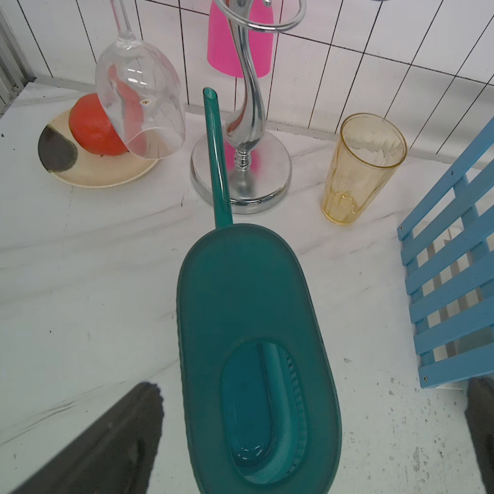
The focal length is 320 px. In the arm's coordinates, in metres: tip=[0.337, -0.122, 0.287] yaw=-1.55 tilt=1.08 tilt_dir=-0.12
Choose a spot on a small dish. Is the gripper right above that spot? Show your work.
Small dish: at (82, 169)
Going straight down, the gripper lands at: (227, 424)
Gap right in the picture ≈ -0.222 m
Gap up in the picture ≈ 0.270 m
Picture right, in the arm's axes = (cos(yaw), sin(yaw)) = (cos(-1.55), sin(-1.55)) = (0.021, -1.000)
Picture up, in the arm's axes = (-sin(yaw), cos(yaw)) = (1.000, 0.021)
Move = gap right * picture right + gap up * picture up = -0.222 * (0.021, -1.000) + 0.270 * (1.000, 0.021) = (0.265, 0.228) m
Target = tip + move = (0.337, -0.122) + (0.265, 0.228) = (0.602, 0.106) m
Length of the move = sqrt(0.265^2 + 0.228^2) = 0.350 m
Lined up (within 0.02 m)? 0.350 >= 0.02, so no
